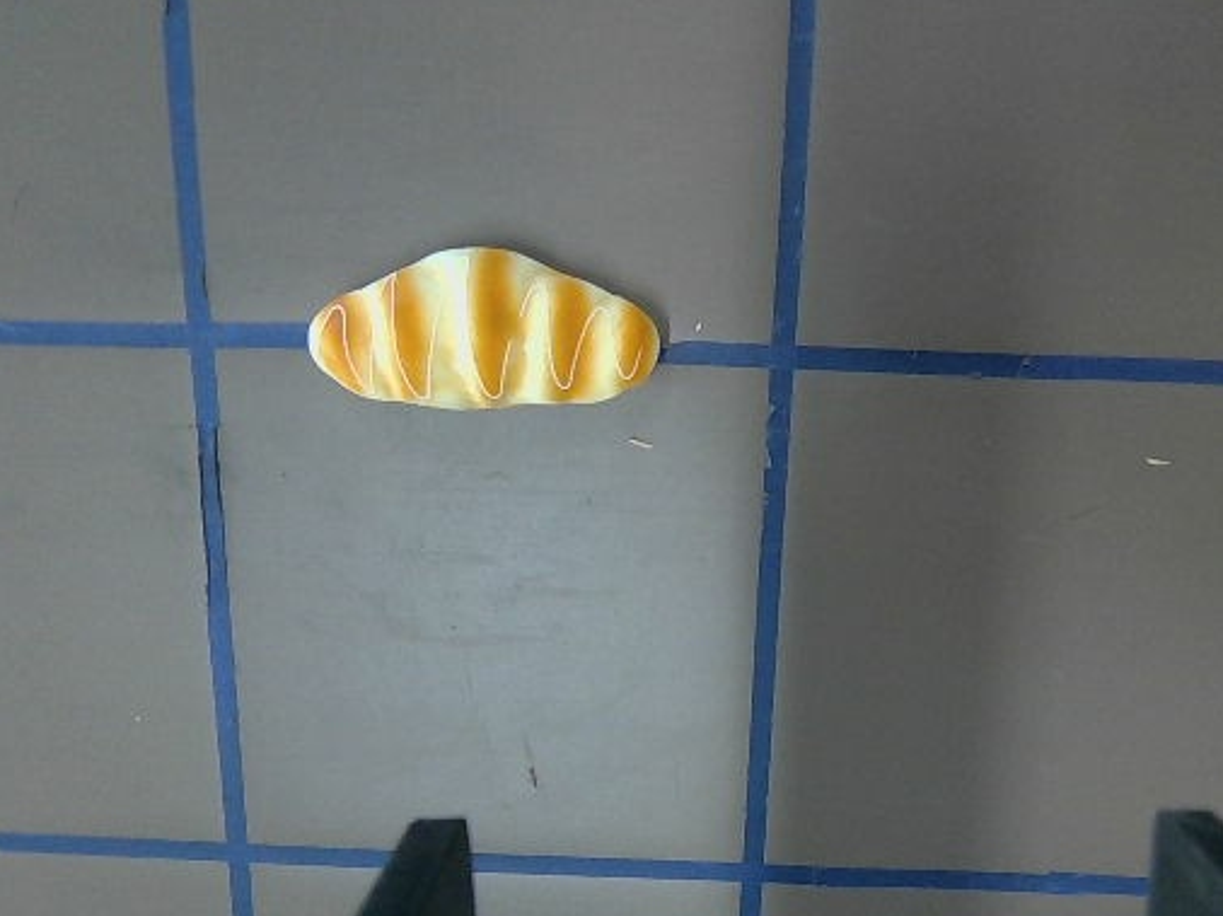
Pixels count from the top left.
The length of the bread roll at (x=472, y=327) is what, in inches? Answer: 5.3
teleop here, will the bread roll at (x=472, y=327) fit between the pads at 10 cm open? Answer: yep
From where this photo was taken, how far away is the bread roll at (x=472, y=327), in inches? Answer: 16.8
